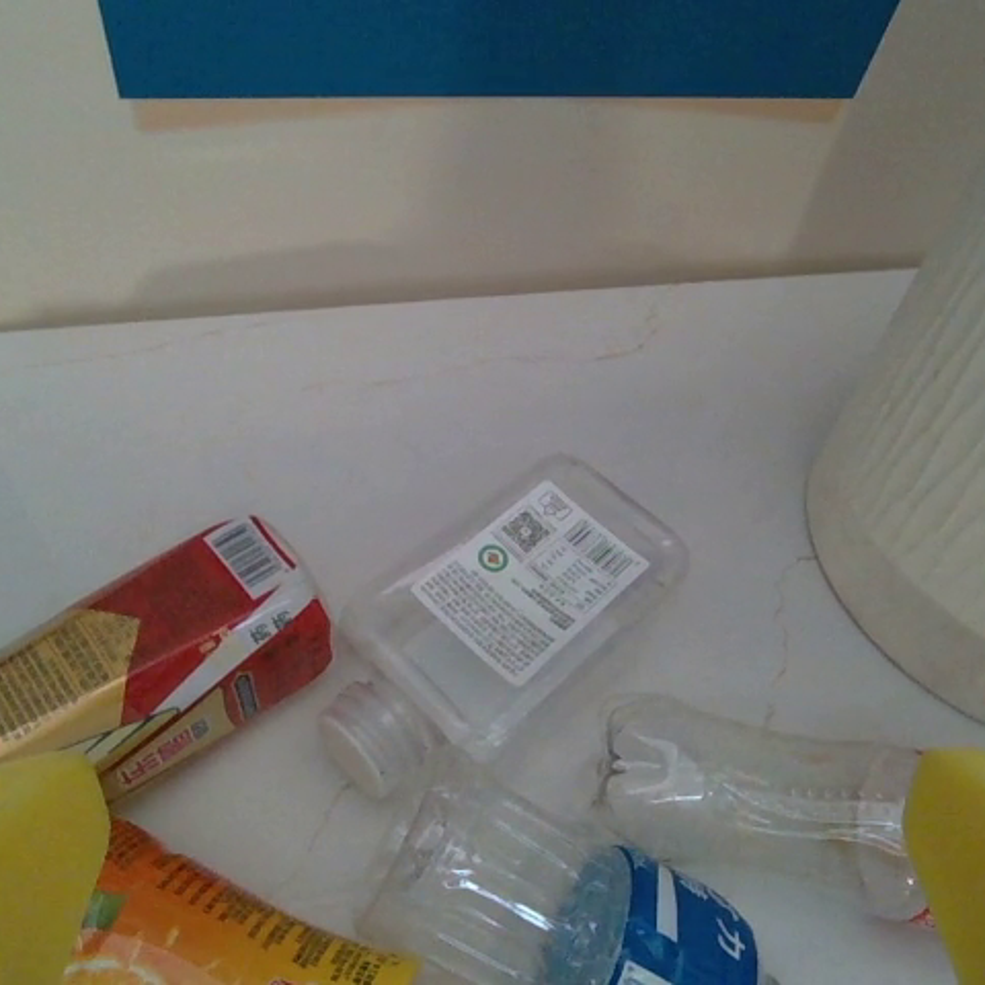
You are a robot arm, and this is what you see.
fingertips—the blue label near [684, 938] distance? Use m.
about 0.188m
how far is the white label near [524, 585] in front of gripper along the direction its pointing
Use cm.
about 21.1cm
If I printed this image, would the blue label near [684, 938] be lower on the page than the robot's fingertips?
yes
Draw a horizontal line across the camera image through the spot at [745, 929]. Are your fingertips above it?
yes
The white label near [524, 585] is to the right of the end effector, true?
yes
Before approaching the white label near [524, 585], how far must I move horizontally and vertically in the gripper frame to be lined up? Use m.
right by 0.010m / down by 0.105m
